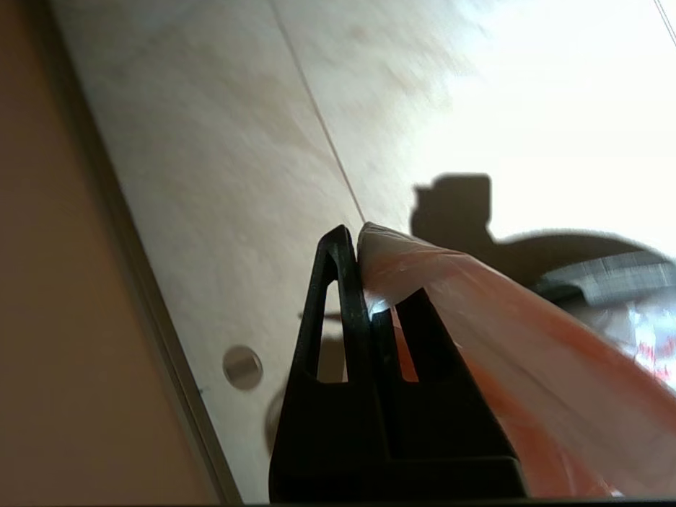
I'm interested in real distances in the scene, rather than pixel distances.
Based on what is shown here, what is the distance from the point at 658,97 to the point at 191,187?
489mm

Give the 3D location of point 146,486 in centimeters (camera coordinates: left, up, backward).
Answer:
(22.0, -26.8, -52.0)

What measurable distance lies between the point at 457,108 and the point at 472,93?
0.062ft

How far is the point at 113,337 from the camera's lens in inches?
22.29

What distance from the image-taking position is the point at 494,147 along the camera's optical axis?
1.488ft

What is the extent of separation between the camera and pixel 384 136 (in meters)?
0.490

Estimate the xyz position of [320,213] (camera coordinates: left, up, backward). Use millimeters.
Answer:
(21, 43, -524)

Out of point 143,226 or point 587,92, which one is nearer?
point 587,92

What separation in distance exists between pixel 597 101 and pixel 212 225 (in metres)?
0.425

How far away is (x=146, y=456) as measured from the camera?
535 millimetres

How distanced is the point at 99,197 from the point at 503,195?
0.512 m

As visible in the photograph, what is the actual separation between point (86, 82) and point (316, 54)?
1.184 feet

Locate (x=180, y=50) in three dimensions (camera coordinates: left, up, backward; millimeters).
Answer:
(197, 252, -576)

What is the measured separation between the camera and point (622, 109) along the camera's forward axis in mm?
414

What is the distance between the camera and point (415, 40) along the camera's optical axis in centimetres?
47.0

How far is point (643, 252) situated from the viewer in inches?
16.46

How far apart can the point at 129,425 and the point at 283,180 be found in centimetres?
34.1

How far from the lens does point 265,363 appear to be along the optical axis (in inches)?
22.41

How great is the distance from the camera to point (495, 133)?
17.79 inches

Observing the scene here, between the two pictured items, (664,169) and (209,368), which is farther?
(209,368)

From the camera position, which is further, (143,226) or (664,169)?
(143,226)
